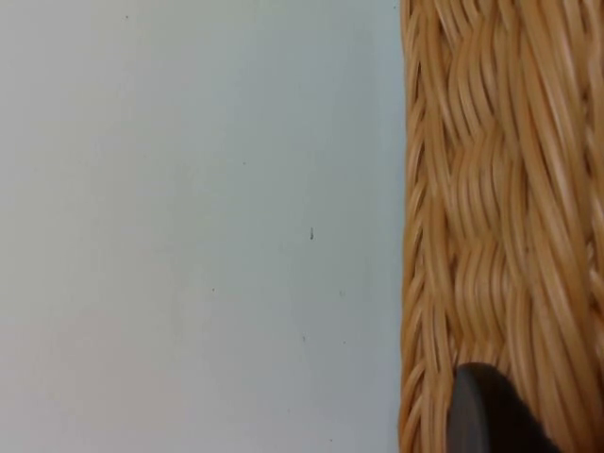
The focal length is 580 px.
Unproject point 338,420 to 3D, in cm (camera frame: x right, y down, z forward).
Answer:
(1.8, 9.8, 31.2)

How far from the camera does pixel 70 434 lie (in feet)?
0.82

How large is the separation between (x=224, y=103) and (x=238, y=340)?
0.13 metres

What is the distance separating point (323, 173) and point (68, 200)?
140 millimetres

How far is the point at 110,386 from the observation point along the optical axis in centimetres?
26.0

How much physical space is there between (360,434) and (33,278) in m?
0.19

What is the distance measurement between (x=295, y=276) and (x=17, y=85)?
0.16 meters

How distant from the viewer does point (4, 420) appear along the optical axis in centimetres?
23.6

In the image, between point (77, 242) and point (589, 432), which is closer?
point (589, 432)

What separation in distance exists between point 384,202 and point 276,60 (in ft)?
0.35

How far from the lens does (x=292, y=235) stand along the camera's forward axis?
319 mm

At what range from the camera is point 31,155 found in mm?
259

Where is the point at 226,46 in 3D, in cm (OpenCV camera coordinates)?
(-4.3, -10.5, 32.1)

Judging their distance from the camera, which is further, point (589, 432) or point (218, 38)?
point (218, 38)

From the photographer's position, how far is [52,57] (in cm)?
27.0

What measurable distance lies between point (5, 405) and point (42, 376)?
18mm

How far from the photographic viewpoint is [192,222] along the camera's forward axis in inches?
11.55

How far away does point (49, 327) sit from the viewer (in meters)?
0.25

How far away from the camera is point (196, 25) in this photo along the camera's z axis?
12.34 inches

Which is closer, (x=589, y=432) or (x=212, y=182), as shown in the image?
(x=589, y=432)

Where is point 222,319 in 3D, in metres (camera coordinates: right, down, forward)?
(-0.042, 0.042, 0.293)
